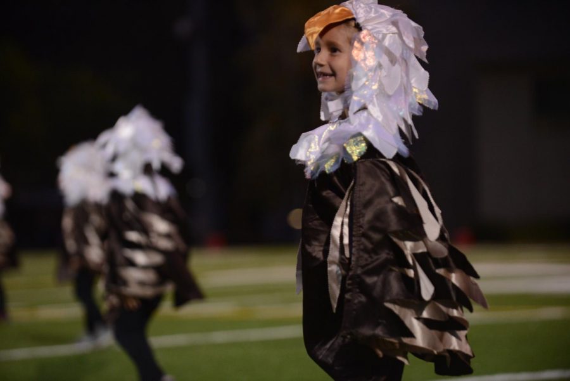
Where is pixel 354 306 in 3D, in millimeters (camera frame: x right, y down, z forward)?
(275, 460, 3609)

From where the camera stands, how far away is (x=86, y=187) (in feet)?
37.8

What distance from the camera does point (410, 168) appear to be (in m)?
4.04

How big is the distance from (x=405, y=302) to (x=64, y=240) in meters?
8.50

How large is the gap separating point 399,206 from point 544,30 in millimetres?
33309

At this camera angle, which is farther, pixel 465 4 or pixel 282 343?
pixel 465 4

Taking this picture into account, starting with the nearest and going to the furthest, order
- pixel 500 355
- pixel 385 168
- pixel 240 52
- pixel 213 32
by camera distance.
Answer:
pixel 385 168 < pixel 500 355 < pixel 240 52 < pixel 213 32

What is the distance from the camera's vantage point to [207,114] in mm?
51312

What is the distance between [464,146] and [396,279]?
114ft

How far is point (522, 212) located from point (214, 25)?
71.5 ft

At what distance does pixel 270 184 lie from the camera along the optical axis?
134 ft

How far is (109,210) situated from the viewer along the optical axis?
7258 mm

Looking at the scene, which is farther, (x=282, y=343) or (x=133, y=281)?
(x=282, y=343)

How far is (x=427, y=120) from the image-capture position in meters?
38.3

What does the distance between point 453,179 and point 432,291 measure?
35.2m

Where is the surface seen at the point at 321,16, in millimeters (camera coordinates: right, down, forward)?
(166, -795, 4152)

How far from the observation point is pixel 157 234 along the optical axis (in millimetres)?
7078

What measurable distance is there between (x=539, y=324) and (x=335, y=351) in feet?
23.2

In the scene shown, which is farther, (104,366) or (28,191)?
(28,191)

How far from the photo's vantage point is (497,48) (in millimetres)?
35500

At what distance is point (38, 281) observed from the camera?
21.9 metres

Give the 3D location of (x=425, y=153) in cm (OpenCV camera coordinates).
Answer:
(595, -155, 3841)

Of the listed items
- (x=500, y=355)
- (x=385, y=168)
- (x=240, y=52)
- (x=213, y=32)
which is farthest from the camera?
(x=213, y=32)
